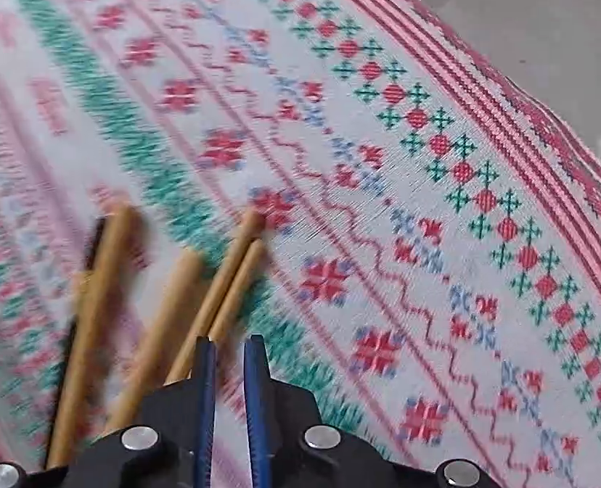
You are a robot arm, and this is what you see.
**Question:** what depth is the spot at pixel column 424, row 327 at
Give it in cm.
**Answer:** The depth is 13.5 cm.

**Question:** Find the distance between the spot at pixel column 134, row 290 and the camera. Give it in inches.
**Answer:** Roughly 6.1 in.

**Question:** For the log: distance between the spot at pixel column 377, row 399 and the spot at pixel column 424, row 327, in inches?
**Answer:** That's roughly 1.1 in.

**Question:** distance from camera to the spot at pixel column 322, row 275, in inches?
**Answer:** It's about 5.6 in away.

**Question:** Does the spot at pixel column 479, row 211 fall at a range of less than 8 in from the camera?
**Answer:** yes

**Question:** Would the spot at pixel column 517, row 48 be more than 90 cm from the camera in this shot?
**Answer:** no

